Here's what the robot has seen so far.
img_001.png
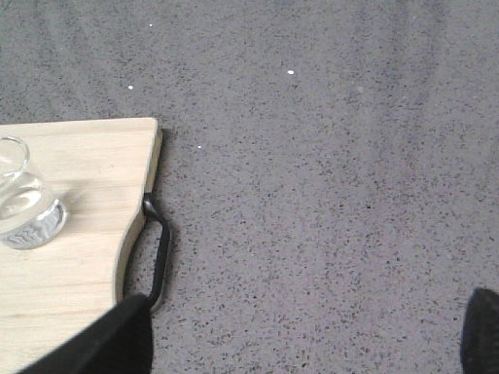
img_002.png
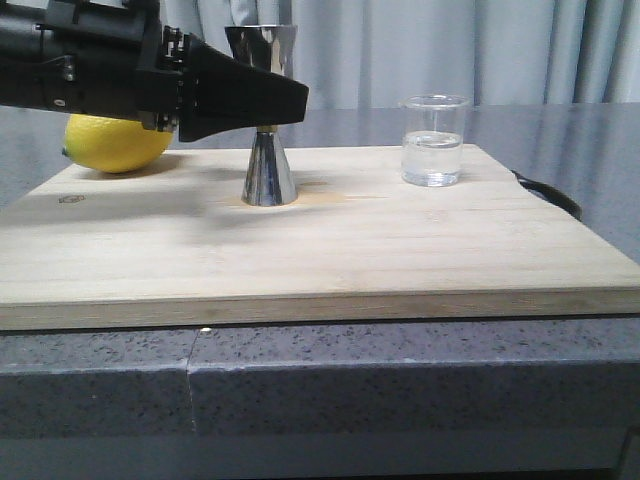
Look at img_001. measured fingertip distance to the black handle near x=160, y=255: 229 mm
